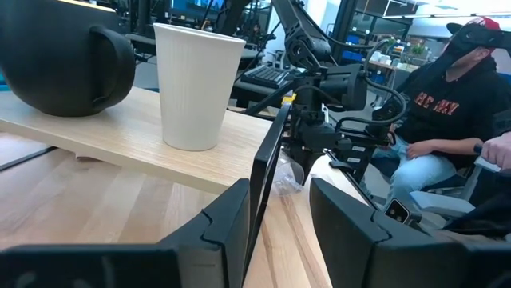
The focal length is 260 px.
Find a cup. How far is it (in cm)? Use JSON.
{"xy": [200, 54], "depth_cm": 20.4}
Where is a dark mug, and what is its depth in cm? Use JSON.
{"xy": [68, 57], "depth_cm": 22.0}
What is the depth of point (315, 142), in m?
0.435
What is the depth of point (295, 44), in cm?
45.1
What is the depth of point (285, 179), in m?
0.535
